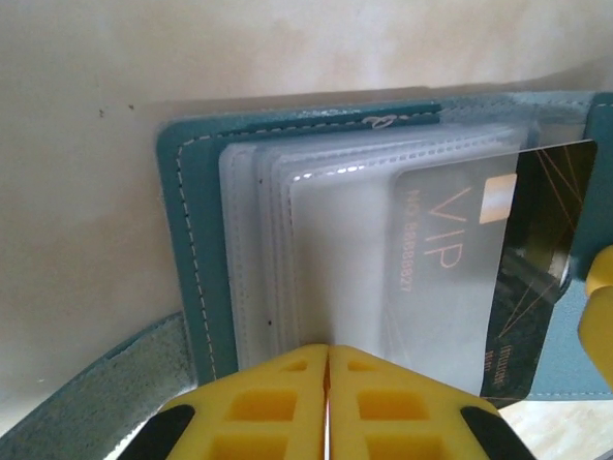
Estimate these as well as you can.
- Alignment to the dark credit card located at 548,222, two components please: lateral and vertical.
A: left by 54 mm, up by 27 mm
B: right by 54 mm, down by 27 mm
C: right by 54 mm, up by 27 mm
D: left by 54 mm, down by 27 mm
- C: right by 54 mm, up by 27 mm
- Along the approach direction, how far must the gripper still advance to reach the dark credit card located at 548,222 in millimetres? Roughly is fine.
- 20 mm
